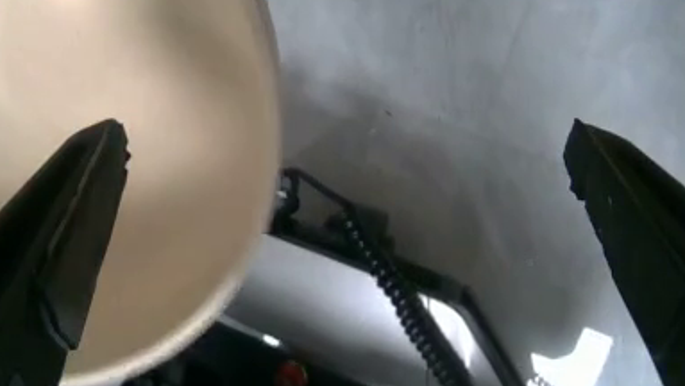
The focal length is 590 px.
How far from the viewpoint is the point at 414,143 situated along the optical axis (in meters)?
0.69

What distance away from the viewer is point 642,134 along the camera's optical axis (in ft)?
2.05

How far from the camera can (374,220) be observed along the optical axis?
2.390 ft

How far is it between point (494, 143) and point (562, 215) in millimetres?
107

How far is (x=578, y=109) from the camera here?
63.6 cm

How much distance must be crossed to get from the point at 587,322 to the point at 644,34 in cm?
32.0

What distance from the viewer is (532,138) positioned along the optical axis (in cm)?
65.3

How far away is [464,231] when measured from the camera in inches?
27.56

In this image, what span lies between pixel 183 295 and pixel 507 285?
60.6cm

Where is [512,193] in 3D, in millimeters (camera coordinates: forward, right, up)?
(674, 189, 0)

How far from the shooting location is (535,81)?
0.64 m

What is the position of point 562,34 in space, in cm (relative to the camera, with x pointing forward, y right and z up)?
(61.7, 22.8, 16.6)

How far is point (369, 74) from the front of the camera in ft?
2.23

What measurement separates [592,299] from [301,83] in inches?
16.30

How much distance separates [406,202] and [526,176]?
5.47 inches

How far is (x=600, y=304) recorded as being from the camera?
2.235 ft

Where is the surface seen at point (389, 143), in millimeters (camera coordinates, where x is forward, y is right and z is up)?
(695, 54, 58)

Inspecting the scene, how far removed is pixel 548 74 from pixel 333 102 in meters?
0.24
